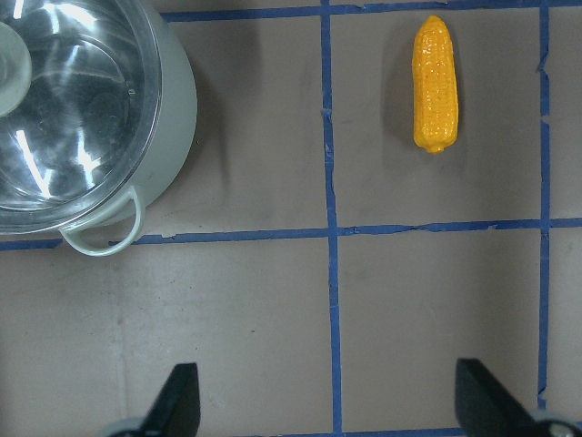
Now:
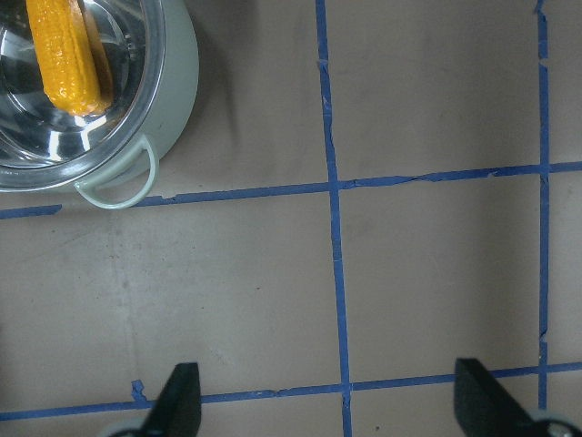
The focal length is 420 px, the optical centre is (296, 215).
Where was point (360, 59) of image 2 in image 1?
[363, 109]
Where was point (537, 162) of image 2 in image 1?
[538, 217]
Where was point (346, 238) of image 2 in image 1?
[343, 285]
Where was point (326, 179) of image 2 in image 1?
[325, 225]
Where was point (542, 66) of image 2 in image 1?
[544, 122]
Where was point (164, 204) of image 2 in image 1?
[163, 243]
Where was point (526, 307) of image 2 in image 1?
[524, 362]
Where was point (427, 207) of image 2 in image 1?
[426, 257]
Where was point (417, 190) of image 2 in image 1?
[417, 240]
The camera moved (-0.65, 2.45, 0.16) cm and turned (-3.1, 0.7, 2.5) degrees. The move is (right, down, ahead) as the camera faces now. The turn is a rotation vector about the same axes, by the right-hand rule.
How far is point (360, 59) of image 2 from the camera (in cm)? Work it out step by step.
Same point in image 1: (363, 109)
Lens distortion: small
Without the rotation = (363, 109) rotated by (3.1, -0.7, -2.5) degrees = (353, 82)
Shift in y = 82 - 59 = 23 px
Pixels from centre = 82 - 215 = -133 px
Depth = (focal length * move down - pixels from centre * move ahead) / shift = (420 * 2.45 - (-133) * 0.16) / 23 = (1029 - (-21.28)) / 23 = 1050.28 / 23 = 45.7 cm
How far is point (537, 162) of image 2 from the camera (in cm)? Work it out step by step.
Same point in image 1: (538, 217)
Lens distortion: small
Without the rotation = (538, 217) rotated by (3.1, -0.7, -2.5) degrees = (531, 184)
Shift in y = 184 - 162 = 22 px
Pixels from centre = 184 - 215 = -31 px
Depth = (focal length * move down - pixels from centre * move ahead) / shift = (420 * 2.45 - (-31) * 0.16) / 22 = (1029 - (-4.96)) / 22 = 1033.96 / 22 = 47.0 cm
